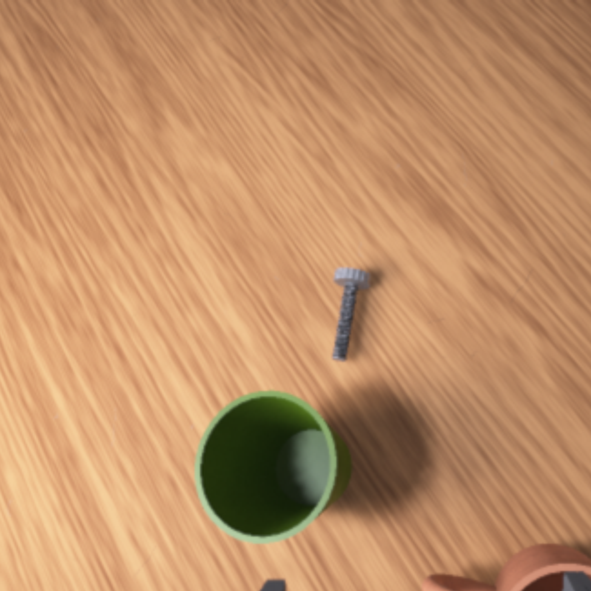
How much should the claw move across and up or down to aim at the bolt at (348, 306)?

2.6 cm to the left, 0.7 cm up

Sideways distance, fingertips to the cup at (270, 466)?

7.4 cm to the left

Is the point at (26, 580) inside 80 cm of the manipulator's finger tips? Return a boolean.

True

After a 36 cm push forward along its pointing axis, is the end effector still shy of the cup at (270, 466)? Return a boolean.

False

